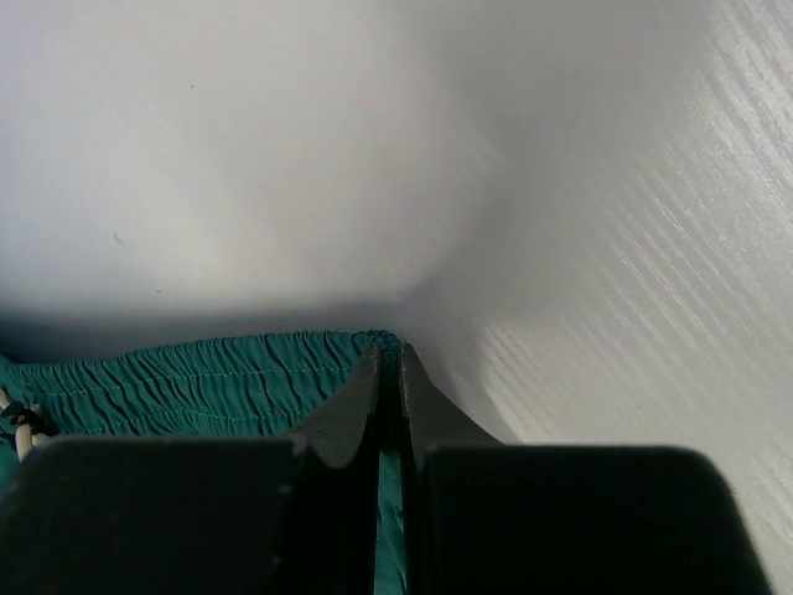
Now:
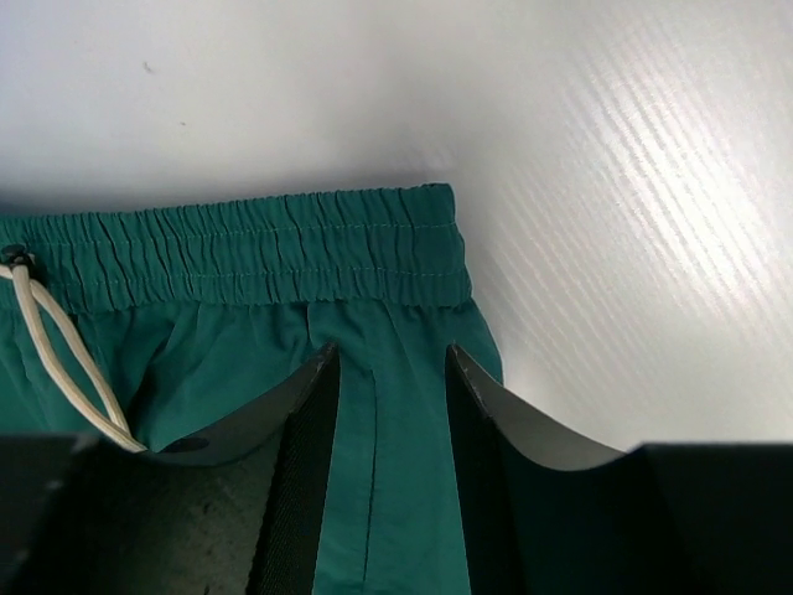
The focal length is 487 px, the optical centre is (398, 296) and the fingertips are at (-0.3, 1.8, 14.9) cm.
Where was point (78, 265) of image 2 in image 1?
[78, 412]
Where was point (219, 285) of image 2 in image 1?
[215, 425]
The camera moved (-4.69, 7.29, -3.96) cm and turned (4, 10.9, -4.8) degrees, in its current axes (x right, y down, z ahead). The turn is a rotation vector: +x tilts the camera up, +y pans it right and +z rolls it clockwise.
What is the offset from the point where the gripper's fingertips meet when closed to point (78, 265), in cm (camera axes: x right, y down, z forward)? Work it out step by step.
Match in image 1: (78, 412)
Lens distortion: small
With the camera's turn undone = (78, 412) rotated by (-4, -10.9, 4.8) degrees = (-97, 435)
Shift in x = -97 - 78 = -175 px
Pixels from centre = -97 - 398 = -495 px
Depth = (focal length · move right - pixels from centre · move ahead) / shift = (487 · (-4.69) - (-495) · (-3.96)) / (-175) = (-2284.03 - 1960.2) / (-175) = -4244.23 / (-175) = 24.3 cm
Right of the camera ≈ -16.2 cm
Down from the camera ≈ -1.6 cm
From the fingertips = (right, down, depth) - fingertips = (-16.2, -1.6, 24.3) - (-0.3, 1.8, 14.9) = (-15.9, -3.4, 9.4) cm
Is that point where the fingertips would close? no
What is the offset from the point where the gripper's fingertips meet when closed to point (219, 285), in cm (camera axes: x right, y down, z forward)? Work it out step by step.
Match in image 1: (215, 425)
Lens distortion: small
With the camera's turn undone = (215, 425) rotated by (-4, -10.9, 4.8) degrees = (81, 455)
Shift in y = 455 - 285 = 170 px
Pixels from centre = 455 - 296 = 159 px
Depth = (focal length · move down - pixels from centre · move ahead) / shift = (487 · 7.29 - 159 · (-3.96)) / 170 = (3550.23 - (-629.64)) / 170 = 4179.87 / 170 = 24.6 cm
Right of the camera = (x - centre x) · depth / focal length = (219 - 398) · 24.6 / 487 = -9.0 cm
Down from the camera = (y - centre y) · depth / focal length = (285 - 296) · 24.6 / 487 = -0.6 cm
From the fingertips = (right, down, depth) - fingertips = (-9.0, -0.6, 24.6) - (-0.3, 1.8, 14.9) = (-8.7, -2.4, 9.7) cm
Is that point where the fingertips would close? no
